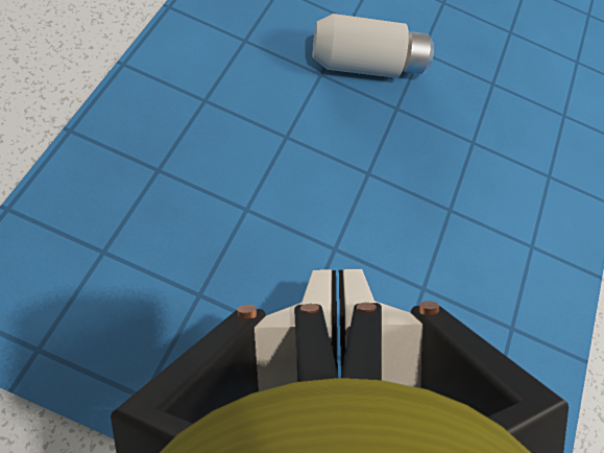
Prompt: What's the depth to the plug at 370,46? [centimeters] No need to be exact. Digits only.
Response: 23

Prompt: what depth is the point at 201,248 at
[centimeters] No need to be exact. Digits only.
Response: 20

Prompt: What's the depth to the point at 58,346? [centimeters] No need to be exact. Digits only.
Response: 18

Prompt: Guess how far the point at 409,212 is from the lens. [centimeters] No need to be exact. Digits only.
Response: 22

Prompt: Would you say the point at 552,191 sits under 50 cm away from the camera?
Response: Yes

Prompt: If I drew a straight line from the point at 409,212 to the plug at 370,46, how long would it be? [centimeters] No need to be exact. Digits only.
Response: 8

